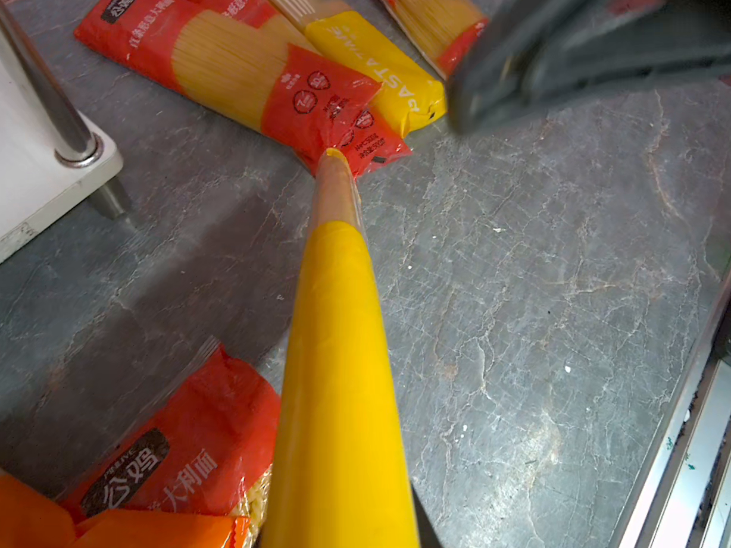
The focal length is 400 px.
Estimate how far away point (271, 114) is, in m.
0.349
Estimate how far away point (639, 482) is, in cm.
29.9
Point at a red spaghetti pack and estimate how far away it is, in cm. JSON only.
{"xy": [271, 85], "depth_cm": 34.9}
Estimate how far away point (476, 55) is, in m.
0.066
